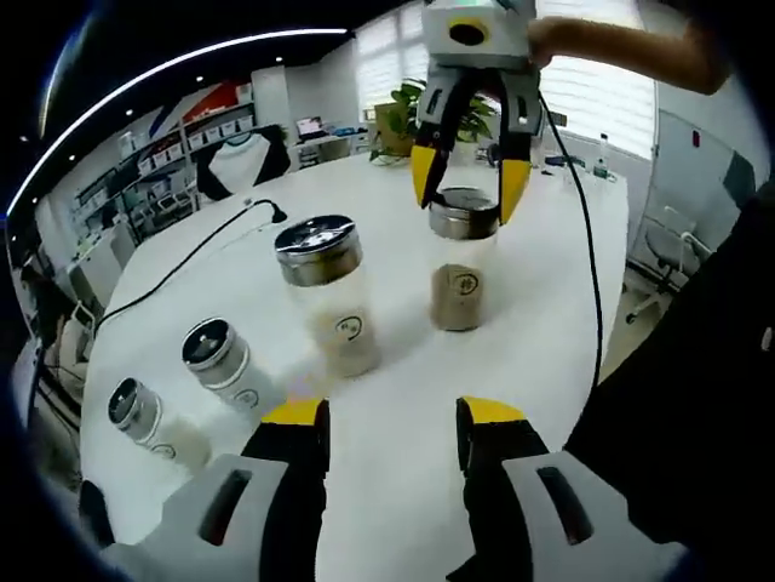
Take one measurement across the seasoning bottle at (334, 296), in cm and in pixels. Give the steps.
Real size ≈ 4.5 cm
Edges: (299, 305), (366, 289)
Size in pixels = √((366 − 299)² + (305 − 289)²) = 69 px
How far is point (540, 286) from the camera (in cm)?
28.0
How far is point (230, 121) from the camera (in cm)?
309.3
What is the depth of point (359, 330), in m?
0.176
